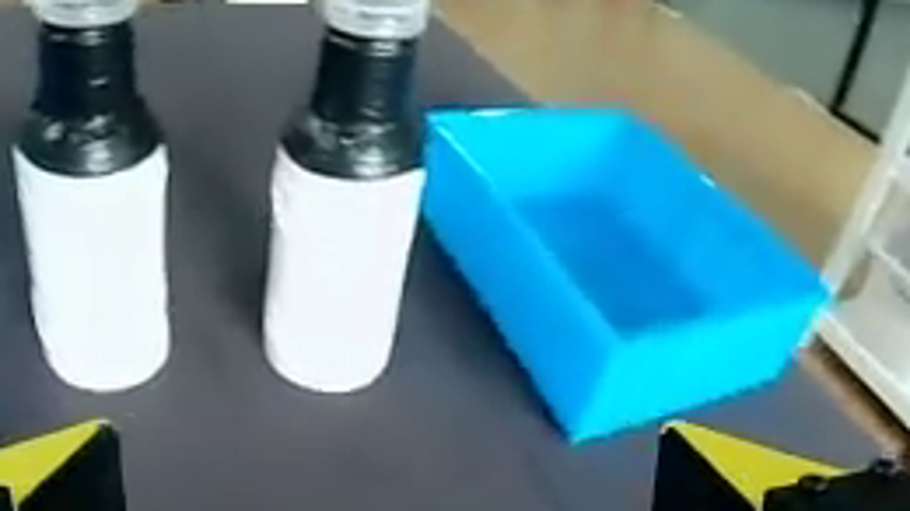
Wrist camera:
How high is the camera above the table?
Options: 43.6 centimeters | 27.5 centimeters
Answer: 27.5 centimeters
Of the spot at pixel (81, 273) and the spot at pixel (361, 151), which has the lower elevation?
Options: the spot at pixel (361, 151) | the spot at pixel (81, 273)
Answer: the spot at pixel (81, 273)
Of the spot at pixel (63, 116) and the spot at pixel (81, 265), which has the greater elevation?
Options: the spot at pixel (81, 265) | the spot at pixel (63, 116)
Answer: the spot at pixel (63, 116)
